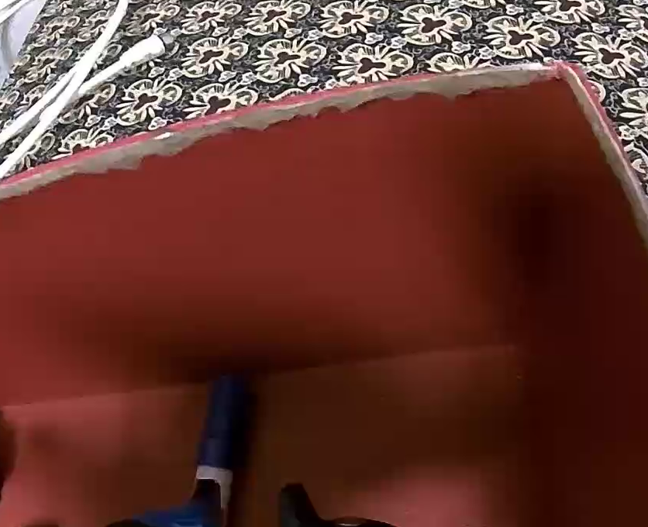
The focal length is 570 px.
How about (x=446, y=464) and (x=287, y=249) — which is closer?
(x=287, y=249)

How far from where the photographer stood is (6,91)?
389mm

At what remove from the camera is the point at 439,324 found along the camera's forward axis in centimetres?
18.6

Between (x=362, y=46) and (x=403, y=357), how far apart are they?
19.2 centimetres

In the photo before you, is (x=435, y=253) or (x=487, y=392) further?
(x=487, y=392)

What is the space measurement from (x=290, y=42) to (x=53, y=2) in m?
0.277

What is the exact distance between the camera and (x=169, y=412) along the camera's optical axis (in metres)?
0.218

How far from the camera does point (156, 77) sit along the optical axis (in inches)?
13.44

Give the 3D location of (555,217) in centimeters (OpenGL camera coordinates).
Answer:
(5.7, 1.3, -13.3)

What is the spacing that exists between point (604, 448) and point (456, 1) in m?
0.284

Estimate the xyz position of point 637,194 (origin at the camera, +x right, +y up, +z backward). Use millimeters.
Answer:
(54, 14, -88)

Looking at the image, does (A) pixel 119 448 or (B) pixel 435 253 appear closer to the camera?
(B) pixel 435 253

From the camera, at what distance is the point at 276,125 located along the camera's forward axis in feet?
0.364

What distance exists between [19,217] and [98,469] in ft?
0.424

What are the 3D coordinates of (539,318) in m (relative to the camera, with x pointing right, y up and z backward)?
(0.071, -0.016, -0.180)

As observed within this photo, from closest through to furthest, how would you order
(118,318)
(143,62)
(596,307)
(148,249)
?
1. (596,307)
2. (148,249)
3. (118,318)
4. (143,62)

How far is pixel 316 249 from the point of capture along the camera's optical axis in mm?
148

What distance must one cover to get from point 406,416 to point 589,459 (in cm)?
7.4

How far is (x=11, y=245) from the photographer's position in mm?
135

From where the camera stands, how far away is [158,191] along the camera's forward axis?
0.125 metres

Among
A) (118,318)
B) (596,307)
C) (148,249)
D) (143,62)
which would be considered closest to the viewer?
(596,307)

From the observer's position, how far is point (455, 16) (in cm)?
31.5

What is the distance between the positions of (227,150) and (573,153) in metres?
0.072
